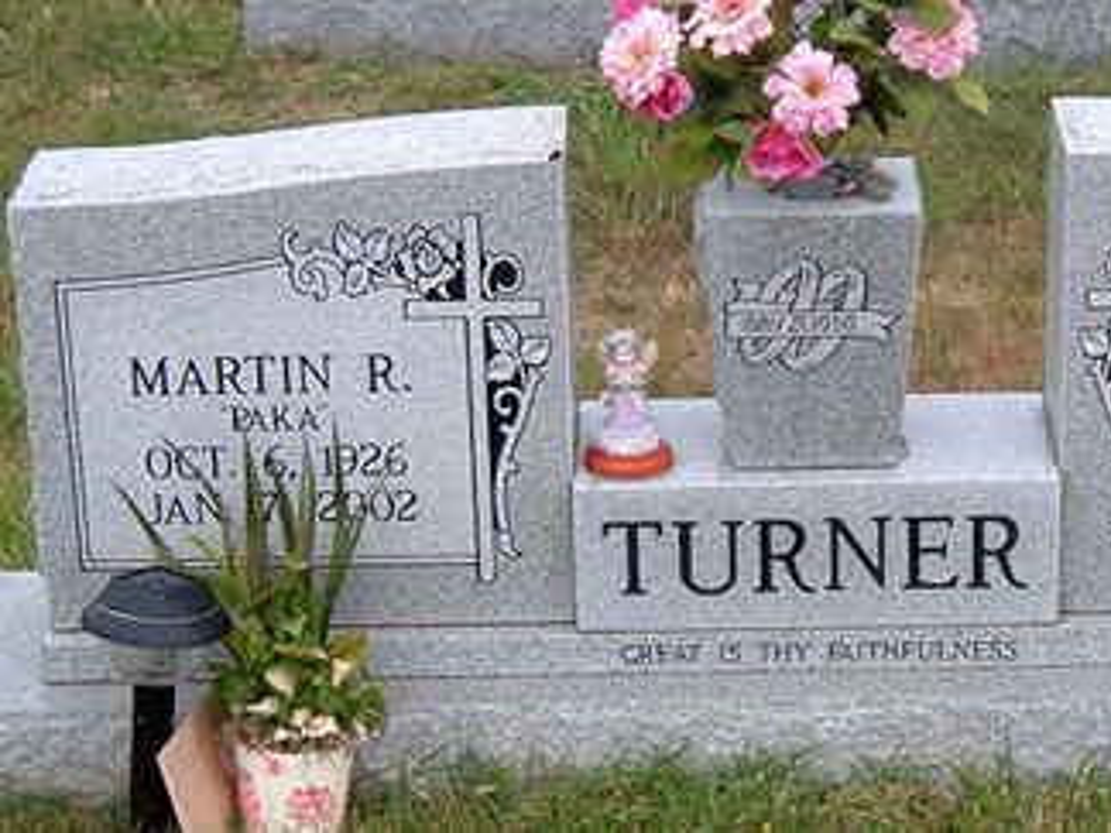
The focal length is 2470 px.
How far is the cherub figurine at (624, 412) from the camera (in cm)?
455.1
